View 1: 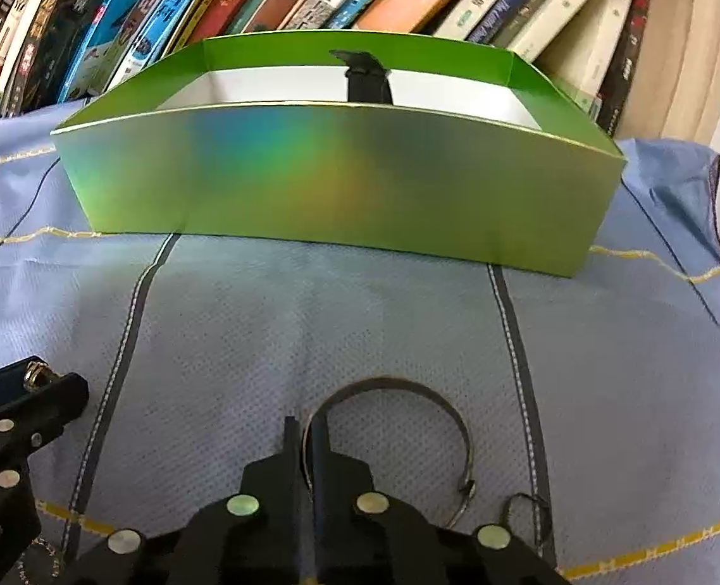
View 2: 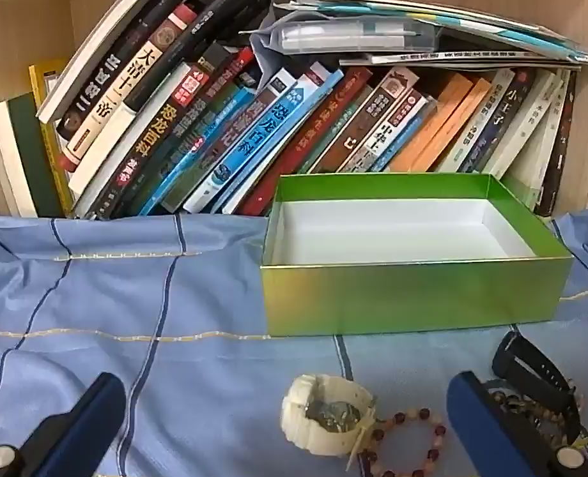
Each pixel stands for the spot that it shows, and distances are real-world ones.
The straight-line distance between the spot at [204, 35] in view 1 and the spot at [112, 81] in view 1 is 12.7 cm.
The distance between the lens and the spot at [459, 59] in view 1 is 28.0 cm.
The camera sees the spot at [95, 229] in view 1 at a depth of 19.3 cm.
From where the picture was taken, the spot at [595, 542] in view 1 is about 9.8 cm away.
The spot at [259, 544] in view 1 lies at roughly 6.4 cm from the camera.
